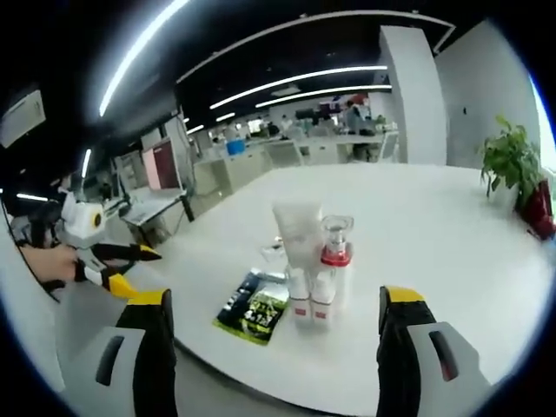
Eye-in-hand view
What's the distance to the surface at (185,208) from the camera position?
A) 88.2 cm
B) 22.9 cm
C) 173.1 cm
D) 45.0 cm
A)
Find the distance between the surface at (371,243) and the camera.
A) 122.5 cm
B) 39.0 cm
C) 217.1 cm
D) 69.2 cm
B)
checking depth order, the surface at (356,273) or the surface at (137,121) nearer the camera?
A) the surface at (356,273)
B) the surface at (137,121)
A)
delta depth the surface at (245,184) vs the surface at (209,356)?
A) 568.6 cm
B) 279.9 cm
B)
What's the range from the camera to the surface at (262,82)?
A) 371.0 cm
B) 206.4 cm
C) 114.9 cm
A)
Any idea how far the surface at (209,356) is from the surface at (137,121)?
A) 182.5 cm
B) 387.1 cm
C) 86.0 cm
C)
